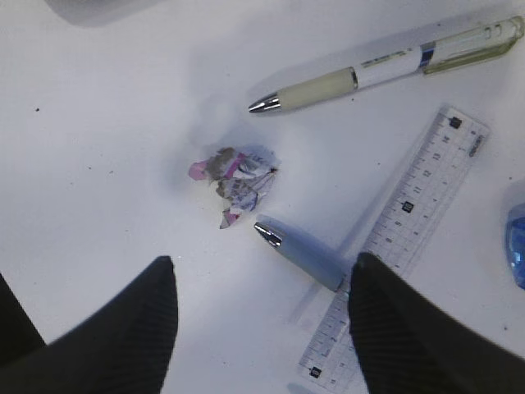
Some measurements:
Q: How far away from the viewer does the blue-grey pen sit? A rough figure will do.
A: about 0.21 metres
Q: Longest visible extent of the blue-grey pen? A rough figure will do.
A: about 0.05 metres
